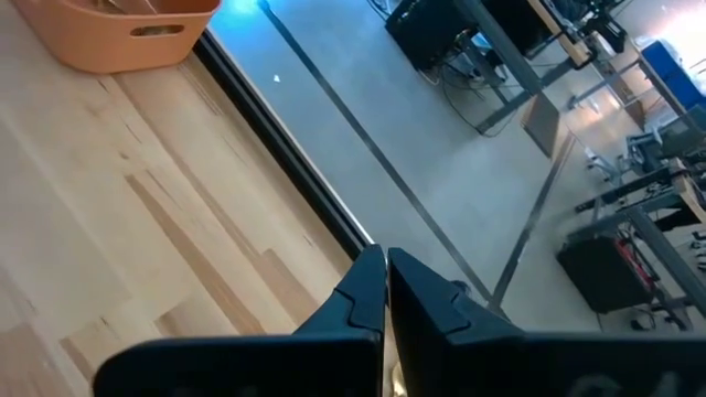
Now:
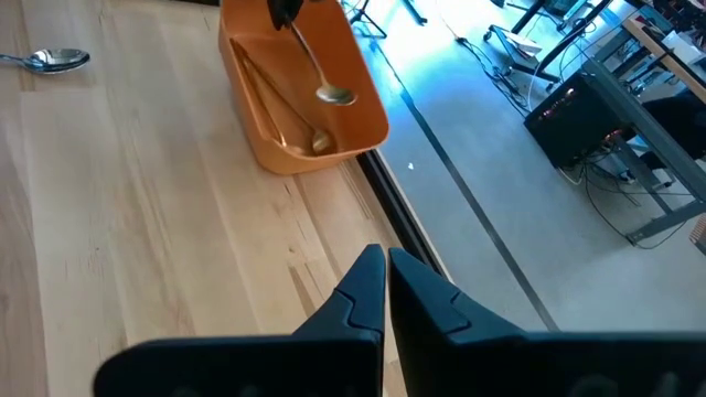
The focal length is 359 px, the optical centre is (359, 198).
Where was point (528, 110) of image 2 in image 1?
[388, 13]
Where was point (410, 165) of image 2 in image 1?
[276, 78]
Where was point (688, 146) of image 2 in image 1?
[519, 43]
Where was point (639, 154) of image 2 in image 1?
[483, 53]
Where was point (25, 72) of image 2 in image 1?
out of view
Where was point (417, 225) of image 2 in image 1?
[274, 117]
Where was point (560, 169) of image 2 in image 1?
[421, 71]
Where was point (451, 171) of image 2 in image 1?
[320, 81]
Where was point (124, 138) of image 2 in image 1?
out of view
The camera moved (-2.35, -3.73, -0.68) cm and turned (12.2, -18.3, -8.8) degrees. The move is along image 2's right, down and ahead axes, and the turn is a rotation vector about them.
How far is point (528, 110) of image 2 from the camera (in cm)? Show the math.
In image 1: (388, 13)
Lens distortion: small
Without the rotation = (388, 13) rotated by (-12.2, 18.3, 8.8) degrees = (526, 105)
Parallax in y = 105 - 110 = -5 px, too small to triangulate
Estimated depth ~ 287.7 cm
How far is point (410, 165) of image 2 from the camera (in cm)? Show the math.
In image 1: (276, 78)
Lens distortion: small
Without the rotation = (276, 78) rotated by (-12.2, 18.3, 8.8) degrees = (406, 158)
Parallax in y = 158 - 165 = -7 px, too small to triangulate
Estimated depth ~ 192.3 cm
